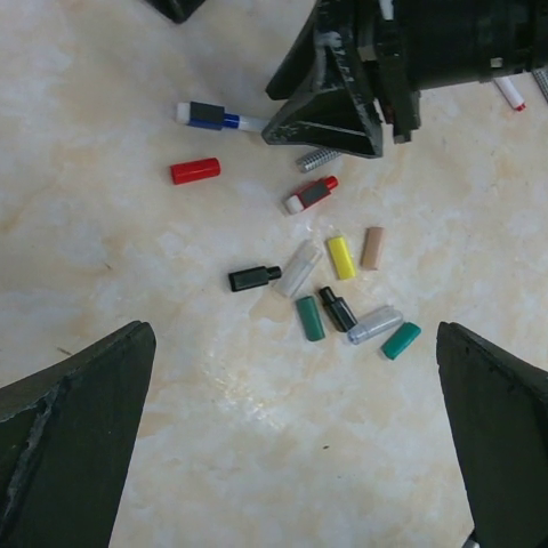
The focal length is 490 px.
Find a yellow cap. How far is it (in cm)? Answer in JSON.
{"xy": [340, 256], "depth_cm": 34.9}
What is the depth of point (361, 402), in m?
0.357
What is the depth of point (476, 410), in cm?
11.7
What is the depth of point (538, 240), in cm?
42.5
